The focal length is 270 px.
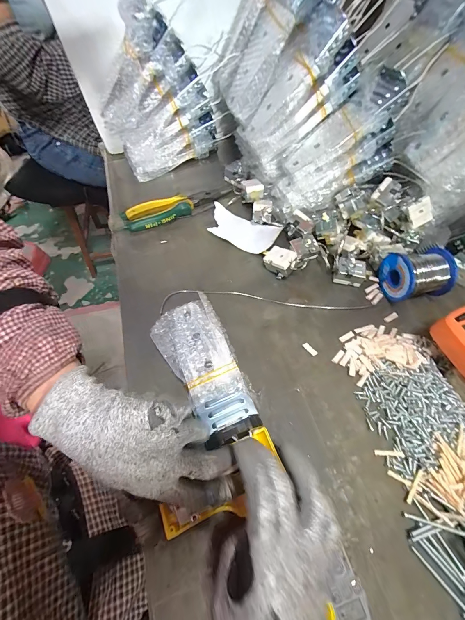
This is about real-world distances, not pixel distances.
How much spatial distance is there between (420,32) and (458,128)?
15.7cm

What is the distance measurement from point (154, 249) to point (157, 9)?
30.5 centimetres

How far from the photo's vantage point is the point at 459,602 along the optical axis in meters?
0.233

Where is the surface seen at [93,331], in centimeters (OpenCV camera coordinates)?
(-64.6, 10.2, 125.6)

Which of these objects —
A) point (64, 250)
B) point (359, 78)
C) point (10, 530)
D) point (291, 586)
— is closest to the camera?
point (291, 586)

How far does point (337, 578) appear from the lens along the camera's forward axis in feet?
0.790

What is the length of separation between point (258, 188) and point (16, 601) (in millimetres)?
508

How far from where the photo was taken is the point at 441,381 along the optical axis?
0.311m

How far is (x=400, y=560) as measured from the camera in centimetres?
24.8

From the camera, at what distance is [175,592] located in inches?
9.21

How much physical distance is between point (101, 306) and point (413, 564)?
1.293 m

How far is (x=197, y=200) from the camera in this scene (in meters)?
0.456

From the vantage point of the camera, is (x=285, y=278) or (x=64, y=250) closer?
(x=285, y=278)

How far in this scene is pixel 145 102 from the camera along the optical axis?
430 mm

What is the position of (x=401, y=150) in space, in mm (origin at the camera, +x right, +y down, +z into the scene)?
(230, -217, 368)

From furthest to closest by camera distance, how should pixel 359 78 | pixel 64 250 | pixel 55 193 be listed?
pixel 64 250, pixel 55 193, pixel 359 78

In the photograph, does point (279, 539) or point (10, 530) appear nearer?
point (279, 539)

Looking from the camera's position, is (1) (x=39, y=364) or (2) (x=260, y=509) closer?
(2) (x=260, y=509)

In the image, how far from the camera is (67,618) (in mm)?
234

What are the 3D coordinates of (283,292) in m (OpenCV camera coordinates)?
(0.072, -0.025, 0.382)

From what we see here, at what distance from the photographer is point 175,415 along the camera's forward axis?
233mm

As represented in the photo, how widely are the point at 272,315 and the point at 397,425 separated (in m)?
0.188

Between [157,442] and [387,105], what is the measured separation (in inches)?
18.08
